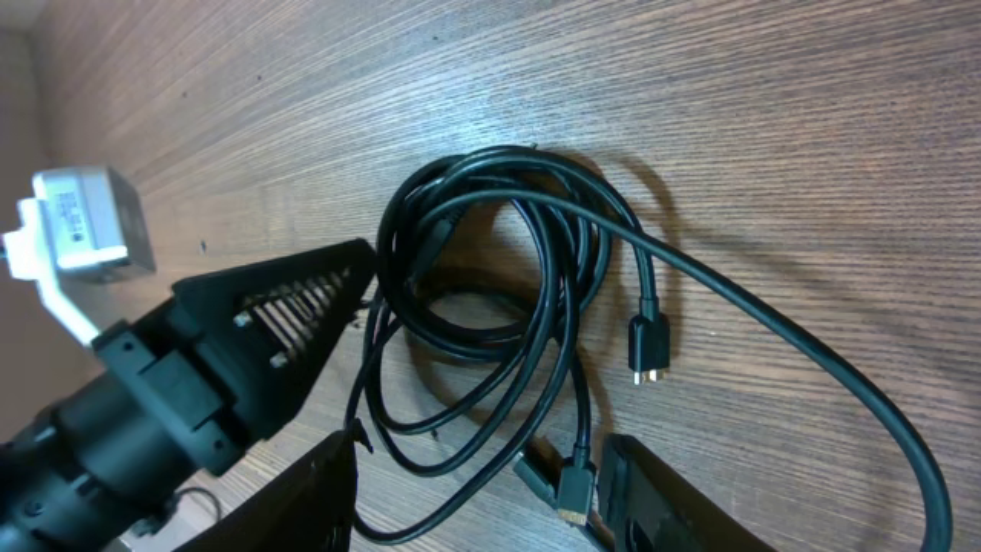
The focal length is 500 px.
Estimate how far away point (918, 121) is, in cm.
14.0
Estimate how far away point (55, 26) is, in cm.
62.9
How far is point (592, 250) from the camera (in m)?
0.202
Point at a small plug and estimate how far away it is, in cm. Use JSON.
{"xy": [577, 482], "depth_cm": 20.6}
